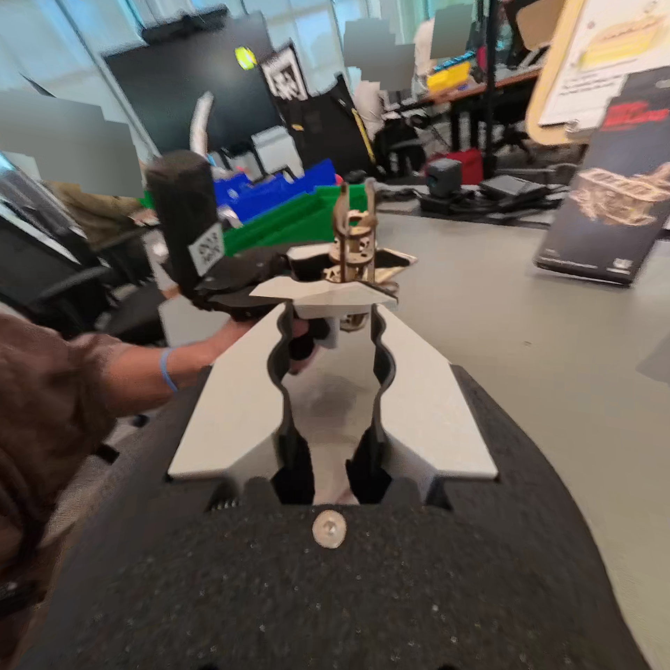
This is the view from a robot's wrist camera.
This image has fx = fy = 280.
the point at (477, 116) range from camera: 2.408 m
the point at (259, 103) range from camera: 3.332 m
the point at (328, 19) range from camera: 4.675 m
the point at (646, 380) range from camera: 0.227 m
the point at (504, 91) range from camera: 2.064 m
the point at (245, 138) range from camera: 3.399 m
